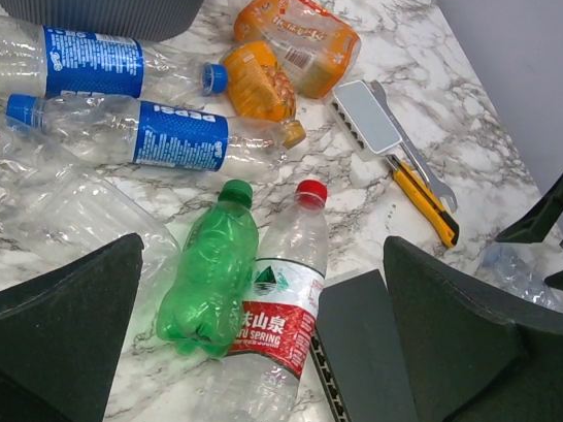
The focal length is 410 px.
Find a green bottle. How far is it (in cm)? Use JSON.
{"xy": [200, 313], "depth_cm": 27.7}
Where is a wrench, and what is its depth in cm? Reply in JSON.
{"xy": [438, 188], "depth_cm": 56.3}
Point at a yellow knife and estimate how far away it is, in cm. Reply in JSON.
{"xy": [411, 184], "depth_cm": 52.6}
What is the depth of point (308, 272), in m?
0.332
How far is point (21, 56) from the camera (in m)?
0.313
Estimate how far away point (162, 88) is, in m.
0.388
